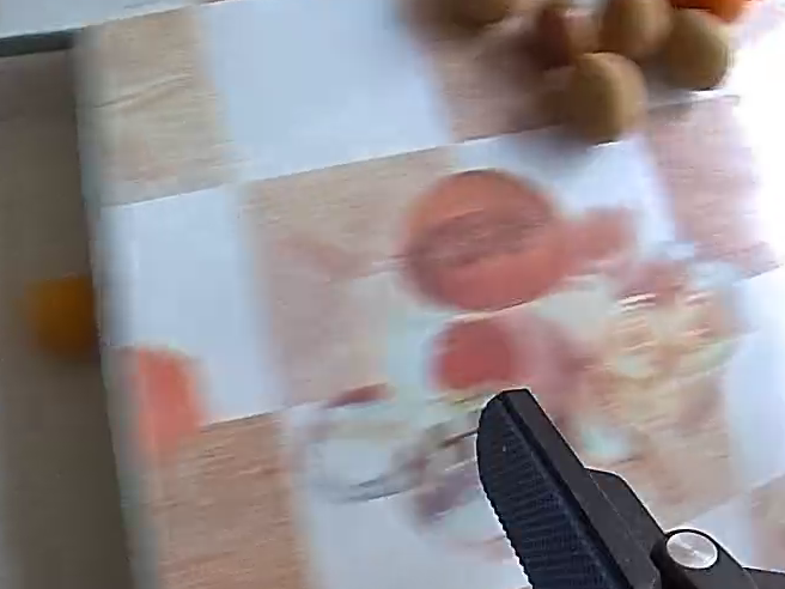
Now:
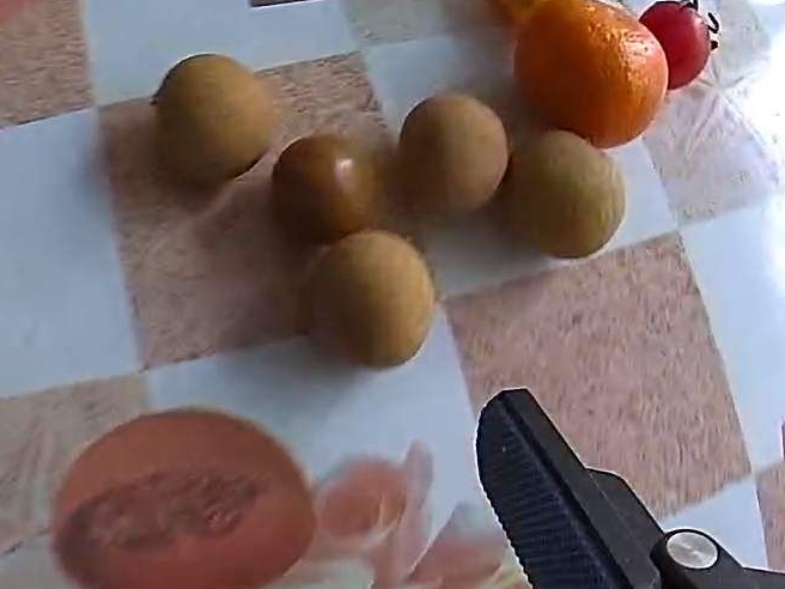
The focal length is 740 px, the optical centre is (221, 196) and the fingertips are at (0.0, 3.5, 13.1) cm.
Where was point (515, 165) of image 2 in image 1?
[674, 26]
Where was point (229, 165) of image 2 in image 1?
[499, 11]
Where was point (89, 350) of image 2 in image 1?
[410, 131]
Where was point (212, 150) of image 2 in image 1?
out of view
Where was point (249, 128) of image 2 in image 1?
out of view
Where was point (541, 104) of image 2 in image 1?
out of view
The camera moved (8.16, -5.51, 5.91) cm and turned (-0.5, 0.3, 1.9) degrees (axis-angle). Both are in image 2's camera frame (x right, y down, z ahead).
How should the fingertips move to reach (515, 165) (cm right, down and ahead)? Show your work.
Same point in image 1: (674, 26)
Lens distortion: too large to triangulate
Estimated depth ≈ 14.5 cm
Right of the camera ≈ 6.1 cm
Down from the camera ≈ -0.6 cm
Offset = (right, down, depth) − fingertips = (6.1, -0.6, 14.5) − (0.0, 3.5, 13.1) = (6.1, -4.1, 1.4) cm
Would closing now pinch that exact spot? no
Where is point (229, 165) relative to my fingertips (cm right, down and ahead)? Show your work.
Same point in image 1: (499, 11)
Lens distortion: too large to triangulate
Estimated depth ≈ 15.1 cm
Right of the camera = (x − centre x) × depth / focal length = (229 − 221) × 15.1 / 740 = 0.2 cm
Down from the camera = (y − centre y) × depth / focal length = (165 − 196) × 15.1 / 740 = -0.6 cm
Offset = (right, down, depth) − fingertips = (0.2, -0.6, 15.1) − (0.0, 3.5, 13.1) = (0.2, -4.1, 2.0) cm
Would closing now pinch that exact spot? no
